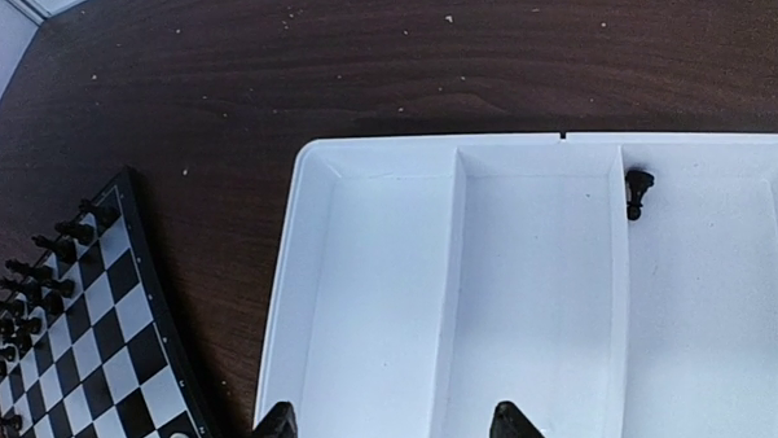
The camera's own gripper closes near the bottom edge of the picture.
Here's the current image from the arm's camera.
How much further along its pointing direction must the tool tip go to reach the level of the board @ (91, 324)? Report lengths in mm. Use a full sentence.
The axial distance from the jaws to the board @ (91, 324) is 143 mm.
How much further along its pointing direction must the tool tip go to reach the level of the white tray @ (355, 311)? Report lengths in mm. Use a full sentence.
The axial distance from the jaws to the white tray @ (355, 311) is 121 mm.
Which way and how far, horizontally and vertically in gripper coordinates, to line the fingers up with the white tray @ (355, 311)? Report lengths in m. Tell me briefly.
You'd move 0.019 m to the left and 0.064 m down.
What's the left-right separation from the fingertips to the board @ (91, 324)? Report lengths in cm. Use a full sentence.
The lateral move that lines the hand up with the board @ (91, 324) is 22.4 cm to the left.
